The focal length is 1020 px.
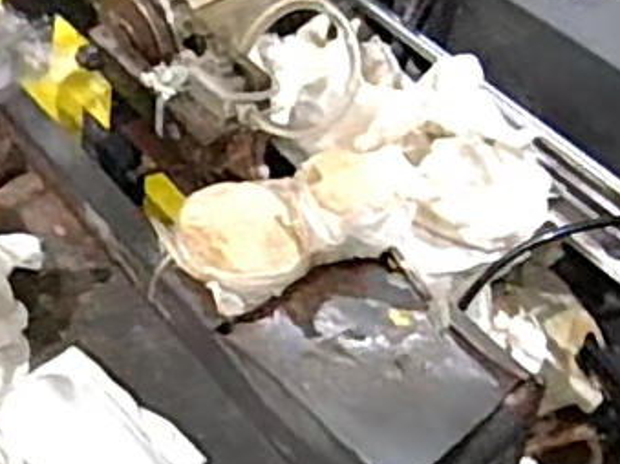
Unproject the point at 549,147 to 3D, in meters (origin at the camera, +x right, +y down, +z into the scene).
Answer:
(0.189, -0.067, 0.796)

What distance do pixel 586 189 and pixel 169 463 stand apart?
38.1 cm

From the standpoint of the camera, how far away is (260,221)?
61.7 cm

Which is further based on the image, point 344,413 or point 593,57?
point 593,57

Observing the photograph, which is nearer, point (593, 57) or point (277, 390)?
point (277, 390)

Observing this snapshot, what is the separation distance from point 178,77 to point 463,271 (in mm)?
253

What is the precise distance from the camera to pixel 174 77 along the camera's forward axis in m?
0.69

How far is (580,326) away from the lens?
0.87 meters

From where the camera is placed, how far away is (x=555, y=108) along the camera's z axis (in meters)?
0.89

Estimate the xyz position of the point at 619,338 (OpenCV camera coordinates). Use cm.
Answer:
(28.8, 10.0, 93.8)

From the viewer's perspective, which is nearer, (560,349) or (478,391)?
(478,391)

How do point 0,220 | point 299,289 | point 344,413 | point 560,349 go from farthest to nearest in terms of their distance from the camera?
point 560,349
point 0,220
point 299,289
point 344,413

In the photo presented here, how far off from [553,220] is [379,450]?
0.32 metres

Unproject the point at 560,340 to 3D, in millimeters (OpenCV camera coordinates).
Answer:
(213, 93, 859)

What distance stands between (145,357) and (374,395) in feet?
0.57

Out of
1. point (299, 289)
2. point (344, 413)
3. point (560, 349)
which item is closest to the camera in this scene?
point (344, 413)

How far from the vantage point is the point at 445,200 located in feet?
2.47

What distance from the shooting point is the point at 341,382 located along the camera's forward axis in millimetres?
585

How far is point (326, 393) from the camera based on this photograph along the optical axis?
1.881 feet

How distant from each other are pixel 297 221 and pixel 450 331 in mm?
117

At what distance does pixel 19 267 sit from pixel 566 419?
0.45 m

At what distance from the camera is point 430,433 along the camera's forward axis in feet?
1.84

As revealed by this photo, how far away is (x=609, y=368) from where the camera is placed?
2.886ft
